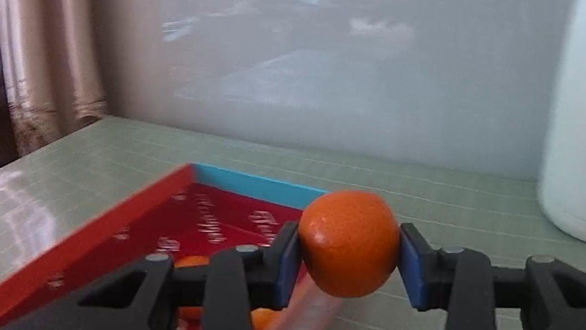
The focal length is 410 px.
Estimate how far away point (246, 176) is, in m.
0.330
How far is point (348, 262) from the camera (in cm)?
11.1
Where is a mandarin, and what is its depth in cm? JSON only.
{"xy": [348, 231], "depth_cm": 11.3}
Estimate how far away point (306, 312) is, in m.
0.211
